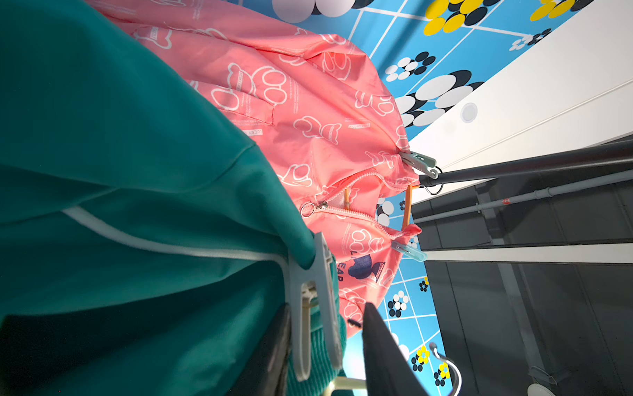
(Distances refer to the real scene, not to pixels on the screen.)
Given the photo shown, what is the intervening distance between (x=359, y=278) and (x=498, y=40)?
482mm

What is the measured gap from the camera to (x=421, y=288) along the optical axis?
791mm

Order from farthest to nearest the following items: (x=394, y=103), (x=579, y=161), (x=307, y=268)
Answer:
(x=394, y=103), (x=579, y=161), (x=307, y=268)

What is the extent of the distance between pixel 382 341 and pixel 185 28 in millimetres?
272

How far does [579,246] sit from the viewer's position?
1125 millimetres

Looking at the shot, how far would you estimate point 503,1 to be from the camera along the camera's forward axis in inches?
13.25

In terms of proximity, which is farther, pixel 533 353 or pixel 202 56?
pixel 533 353

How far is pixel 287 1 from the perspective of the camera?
0.288 meters

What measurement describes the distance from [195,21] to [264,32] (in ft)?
0.216

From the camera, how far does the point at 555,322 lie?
62.52 inches

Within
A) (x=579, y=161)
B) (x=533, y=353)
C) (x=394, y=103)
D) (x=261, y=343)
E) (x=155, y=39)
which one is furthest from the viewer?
(x=533, y=353)

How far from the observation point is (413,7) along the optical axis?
32.2 centimetres

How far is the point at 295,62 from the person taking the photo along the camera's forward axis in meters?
0.264

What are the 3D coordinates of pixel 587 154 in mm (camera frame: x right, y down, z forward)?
(270, -40, 223)

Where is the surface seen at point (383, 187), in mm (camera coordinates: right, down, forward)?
(110, -17, 380)

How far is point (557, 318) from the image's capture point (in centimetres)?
159.5

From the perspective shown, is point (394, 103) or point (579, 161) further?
point (394, 103)

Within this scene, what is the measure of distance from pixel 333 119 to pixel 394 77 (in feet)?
0.878

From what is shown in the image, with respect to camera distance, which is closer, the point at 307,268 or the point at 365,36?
the point at 307,268

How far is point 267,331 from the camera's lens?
79mm

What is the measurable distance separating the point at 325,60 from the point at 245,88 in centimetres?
11.1

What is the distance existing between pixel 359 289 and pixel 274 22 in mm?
350

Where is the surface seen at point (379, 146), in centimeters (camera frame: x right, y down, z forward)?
(9.6, -7.4, 34.7)
